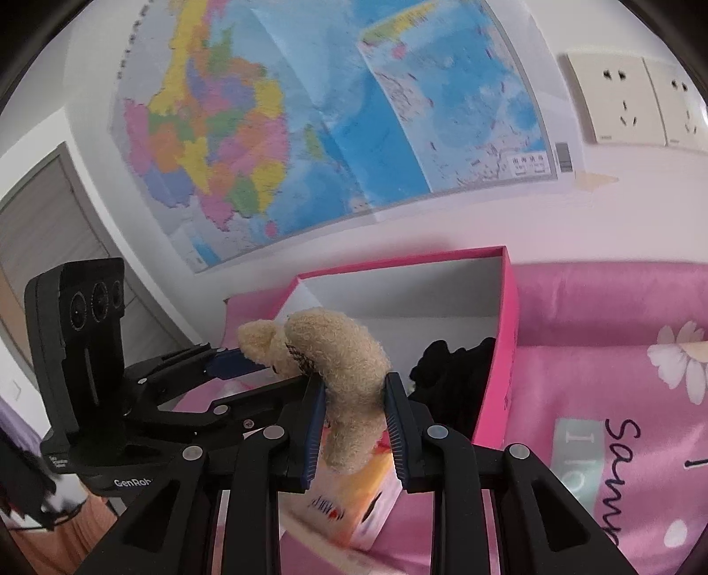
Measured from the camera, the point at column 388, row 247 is 34.5 centimeters away.
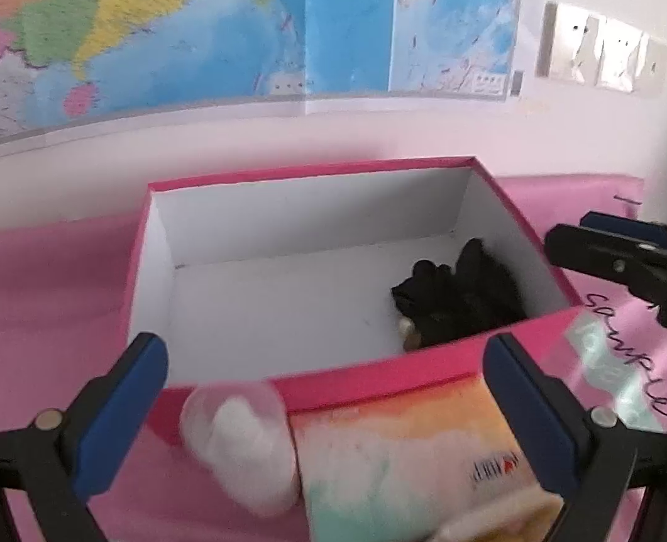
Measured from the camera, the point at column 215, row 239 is 33.7 centimeters away.
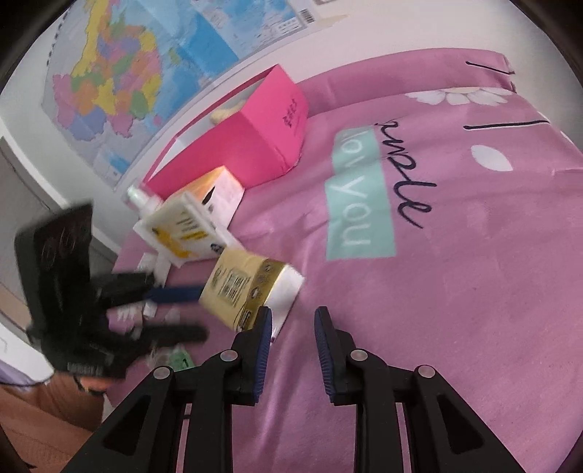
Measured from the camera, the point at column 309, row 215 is 18.3 centimeters away.
